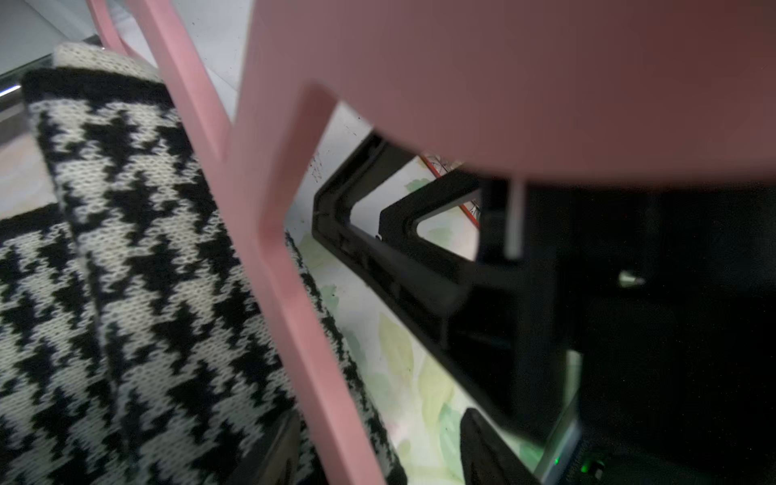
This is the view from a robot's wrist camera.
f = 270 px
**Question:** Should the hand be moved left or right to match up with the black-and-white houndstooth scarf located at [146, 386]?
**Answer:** left

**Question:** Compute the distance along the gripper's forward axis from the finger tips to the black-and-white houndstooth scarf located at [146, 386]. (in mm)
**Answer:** 5

